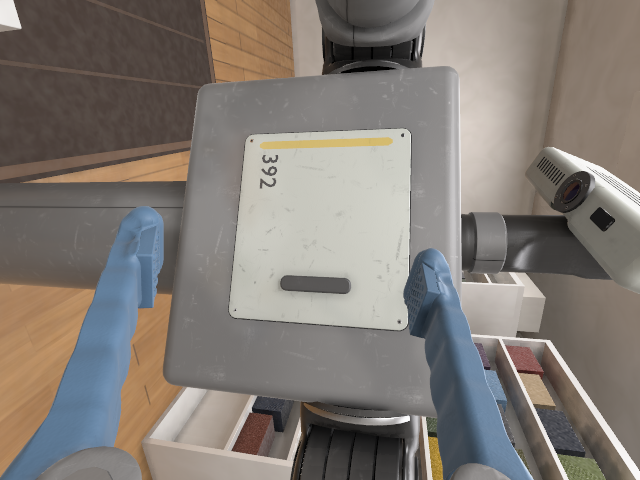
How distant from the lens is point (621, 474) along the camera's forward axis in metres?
1.563

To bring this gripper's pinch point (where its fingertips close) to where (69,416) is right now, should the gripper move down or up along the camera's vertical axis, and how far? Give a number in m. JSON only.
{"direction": "down", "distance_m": 0.028}

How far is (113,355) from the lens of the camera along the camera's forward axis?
0.087 meters

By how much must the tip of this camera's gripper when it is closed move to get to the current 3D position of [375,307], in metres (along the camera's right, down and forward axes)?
(0.061, 0.049, 0.111)

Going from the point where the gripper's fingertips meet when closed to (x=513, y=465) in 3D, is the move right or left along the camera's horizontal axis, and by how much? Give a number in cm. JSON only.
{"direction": "right", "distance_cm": 5.9}

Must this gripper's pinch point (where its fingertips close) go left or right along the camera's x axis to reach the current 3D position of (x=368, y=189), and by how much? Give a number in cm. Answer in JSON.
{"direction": "right", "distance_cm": 5.8}

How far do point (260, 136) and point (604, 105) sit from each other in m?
3.711

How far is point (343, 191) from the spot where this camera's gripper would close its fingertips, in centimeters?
14.8

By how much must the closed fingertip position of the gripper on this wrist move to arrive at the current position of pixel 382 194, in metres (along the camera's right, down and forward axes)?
(0.070, -0.048, 0.127)

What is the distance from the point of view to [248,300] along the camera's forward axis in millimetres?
310

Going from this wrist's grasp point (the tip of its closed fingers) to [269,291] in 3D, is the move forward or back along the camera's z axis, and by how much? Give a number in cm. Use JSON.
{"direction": "forward", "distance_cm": 13.2}

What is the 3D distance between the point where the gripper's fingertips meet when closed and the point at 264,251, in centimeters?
14.4

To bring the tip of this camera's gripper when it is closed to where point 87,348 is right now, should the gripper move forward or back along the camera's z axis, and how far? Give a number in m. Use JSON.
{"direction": "back", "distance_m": 0.089}

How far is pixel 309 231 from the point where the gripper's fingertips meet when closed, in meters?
0.135

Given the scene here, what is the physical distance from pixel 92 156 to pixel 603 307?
3722 mm

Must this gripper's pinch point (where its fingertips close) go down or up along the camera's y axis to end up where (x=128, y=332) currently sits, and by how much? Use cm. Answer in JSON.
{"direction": "down", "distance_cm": 2.0}

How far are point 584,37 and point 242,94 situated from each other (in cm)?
425.4

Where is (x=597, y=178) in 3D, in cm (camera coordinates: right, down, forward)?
(25.9, -5.7, 31.7)

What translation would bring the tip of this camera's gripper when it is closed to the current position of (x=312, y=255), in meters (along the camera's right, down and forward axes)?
(0.007, 0.006, 0.130)

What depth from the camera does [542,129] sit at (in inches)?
157.21
